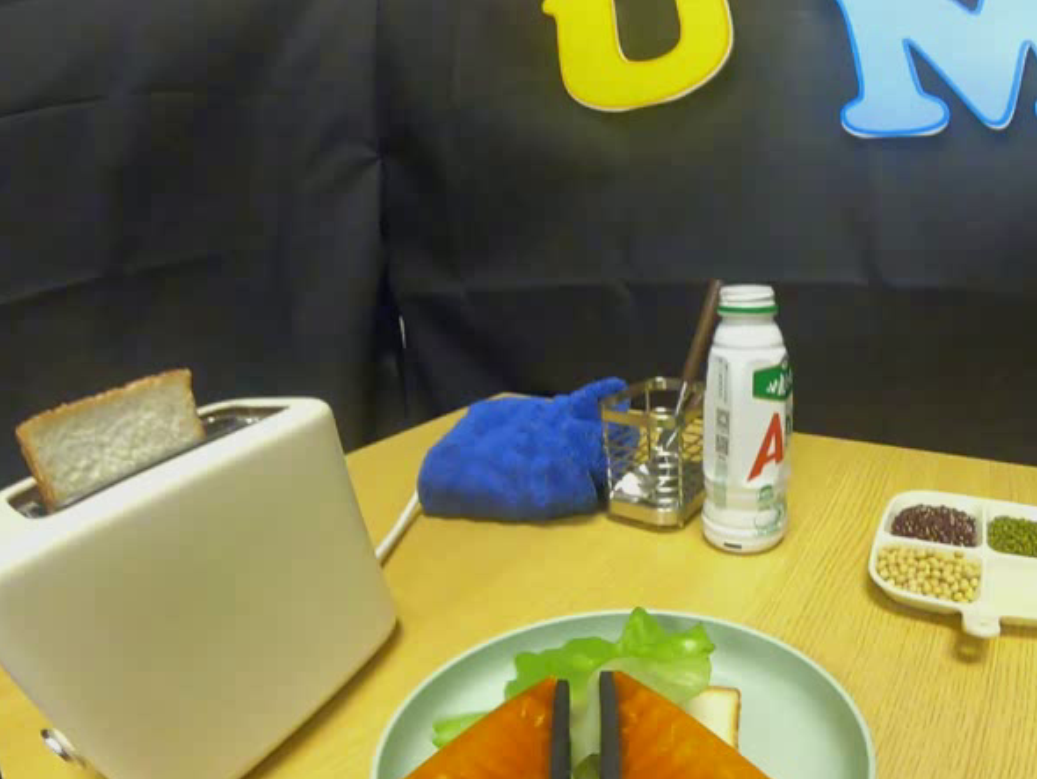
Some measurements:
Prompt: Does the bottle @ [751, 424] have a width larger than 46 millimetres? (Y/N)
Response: Y

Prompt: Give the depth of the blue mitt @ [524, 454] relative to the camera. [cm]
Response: 47 centimetres

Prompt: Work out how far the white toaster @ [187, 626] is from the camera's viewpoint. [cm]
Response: 18 centimetres

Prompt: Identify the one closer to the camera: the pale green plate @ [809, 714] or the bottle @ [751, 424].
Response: the pale green plate

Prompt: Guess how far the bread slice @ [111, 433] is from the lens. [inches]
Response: 8 inches

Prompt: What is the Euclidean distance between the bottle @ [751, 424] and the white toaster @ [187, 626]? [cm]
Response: 34 centimetres

